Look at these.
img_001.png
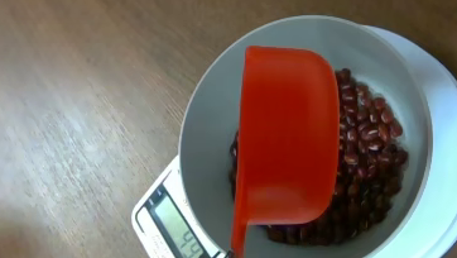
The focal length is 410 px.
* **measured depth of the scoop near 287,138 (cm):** 10.1
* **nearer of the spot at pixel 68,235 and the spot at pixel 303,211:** spot at pixel 303,211
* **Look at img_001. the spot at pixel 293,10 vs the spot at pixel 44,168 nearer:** spot at pixel 293,10
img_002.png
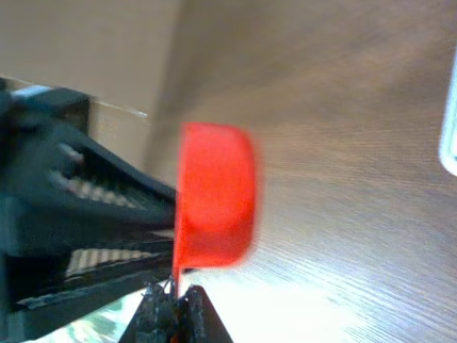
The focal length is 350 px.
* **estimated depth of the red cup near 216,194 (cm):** 9.5
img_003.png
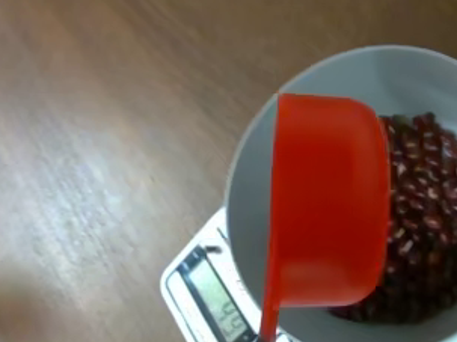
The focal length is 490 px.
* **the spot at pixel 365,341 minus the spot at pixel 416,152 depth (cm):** -2.9
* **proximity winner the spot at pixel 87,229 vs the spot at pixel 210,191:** spot at pixel 210,191
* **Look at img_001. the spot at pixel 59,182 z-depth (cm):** 38.0
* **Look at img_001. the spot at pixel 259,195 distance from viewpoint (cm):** 10.0
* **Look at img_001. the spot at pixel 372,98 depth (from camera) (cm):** 20.9
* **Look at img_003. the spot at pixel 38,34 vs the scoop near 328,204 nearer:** scoop near 328,204
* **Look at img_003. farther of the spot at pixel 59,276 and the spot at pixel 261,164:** spot at pixel 59,276
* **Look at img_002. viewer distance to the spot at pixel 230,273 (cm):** 36.1
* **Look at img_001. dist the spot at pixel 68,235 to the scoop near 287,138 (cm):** 31.6
